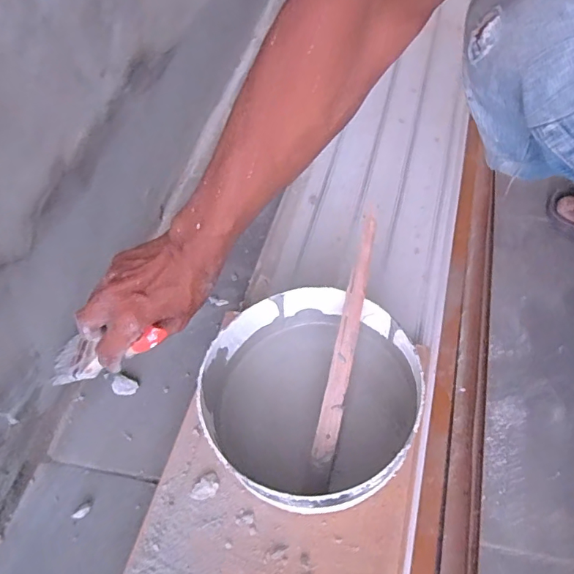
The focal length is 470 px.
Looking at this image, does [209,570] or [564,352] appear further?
[564,352]

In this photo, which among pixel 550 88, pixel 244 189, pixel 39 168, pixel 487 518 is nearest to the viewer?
pixel 550 88

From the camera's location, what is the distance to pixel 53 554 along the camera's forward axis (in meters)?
0.448

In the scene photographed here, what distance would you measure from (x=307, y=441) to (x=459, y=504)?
0.149 m

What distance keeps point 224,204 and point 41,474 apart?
334 mm

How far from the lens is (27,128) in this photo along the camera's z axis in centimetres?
44.5

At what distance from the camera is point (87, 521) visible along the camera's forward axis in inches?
18.06

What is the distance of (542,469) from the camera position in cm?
41.9

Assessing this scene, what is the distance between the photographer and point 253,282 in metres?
0.550

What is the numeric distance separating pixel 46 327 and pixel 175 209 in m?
0.251

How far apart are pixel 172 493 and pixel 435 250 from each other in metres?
0.374

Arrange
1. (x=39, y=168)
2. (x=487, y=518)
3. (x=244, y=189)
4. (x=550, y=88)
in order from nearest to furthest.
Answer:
1. (x=550, y=88)
2. (x=244, y=189)
3. (x=487, y=518)
4. (x=39, y=168)

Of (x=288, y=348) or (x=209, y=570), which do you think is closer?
(x=209, y=570)

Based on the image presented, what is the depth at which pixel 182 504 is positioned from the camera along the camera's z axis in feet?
1.333

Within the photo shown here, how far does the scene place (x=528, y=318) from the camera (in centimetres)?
50.7

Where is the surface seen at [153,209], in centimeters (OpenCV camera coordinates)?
(-17.2, -10.0, 65.1)

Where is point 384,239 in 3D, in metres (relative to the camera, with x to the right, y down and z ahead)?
(0.116, -0.056, 0.549)

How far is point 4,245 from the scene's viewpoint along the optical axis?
0.439 meters

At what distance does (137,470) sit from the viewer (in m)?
0.476

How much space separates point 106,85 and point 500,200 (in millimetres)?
480

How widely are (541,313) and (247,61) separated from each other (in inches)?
25.69

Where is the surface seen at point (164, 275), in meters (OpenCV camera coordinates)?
(-0.096, -0.008, 0.394)
